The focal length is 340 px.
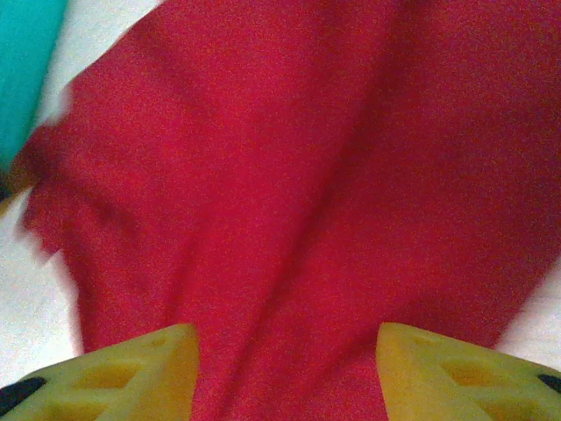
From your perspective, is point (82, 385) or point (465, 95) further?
point (465, 95)

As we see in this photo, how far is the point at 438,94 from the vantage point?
18.0 centimetres

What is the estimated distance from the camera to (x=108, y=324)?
11.54 inches

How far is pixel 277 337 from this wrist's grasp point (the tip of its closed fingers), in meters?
0.124

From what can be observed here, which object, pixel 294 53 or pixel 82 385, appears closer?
pixel 82 385

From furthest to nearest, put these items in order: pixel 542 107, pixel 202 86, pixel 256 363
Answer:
pixel 202 86
pixel 256 363
pixel 542 107

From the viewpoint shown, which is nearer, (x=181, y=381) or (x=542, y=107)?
(x=181, y=381)

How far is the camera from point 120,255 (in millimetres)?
293

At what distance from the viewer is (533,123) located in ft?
0.518

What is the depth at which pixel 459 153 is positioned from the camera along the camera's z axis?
0.564ft

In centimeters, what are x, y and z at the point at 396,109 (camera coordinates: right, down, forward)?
(6.4, -5.8, 19.0)

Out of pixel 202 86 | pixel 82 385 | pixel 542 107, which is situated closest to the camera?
pixel 82 385

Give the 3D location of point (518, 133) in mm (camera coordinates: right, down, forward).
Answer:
(112, -38, 160)

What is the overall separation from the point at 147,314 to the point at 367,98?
0.222 metres

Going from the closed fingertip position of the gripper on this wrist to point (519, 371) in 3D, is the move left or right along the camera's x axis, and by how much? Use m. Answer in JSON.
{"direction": "right", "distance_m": 0.043}

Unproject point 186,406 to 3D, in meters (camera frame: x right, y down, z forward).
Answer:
(-0.024, 0.048, 0.085)

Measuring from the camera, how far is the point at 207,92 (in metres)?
0.268

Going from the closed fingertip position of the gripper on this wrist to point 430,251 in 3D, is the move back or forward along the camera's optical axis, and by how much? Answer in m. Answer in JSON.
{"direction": "forward", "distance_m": 0.081}

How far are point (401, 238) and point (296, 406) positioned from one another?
116 mm

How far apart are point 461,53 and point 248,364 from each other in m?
0.216

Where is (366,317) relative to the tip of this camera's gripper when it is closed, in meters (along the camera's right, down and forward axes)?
(0.045, 0.021, 0.093)

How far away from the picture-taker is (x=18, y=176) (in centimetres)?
31.2

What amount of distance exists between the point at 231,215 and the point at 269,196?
0.107 feet

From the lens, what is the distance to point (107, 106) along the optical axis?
32.7 centimetres

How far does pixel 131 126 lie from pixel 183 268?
0.147m

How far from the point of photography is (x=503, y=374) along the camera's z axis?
6.4cm

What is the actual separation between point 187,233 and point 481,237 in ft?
0.635
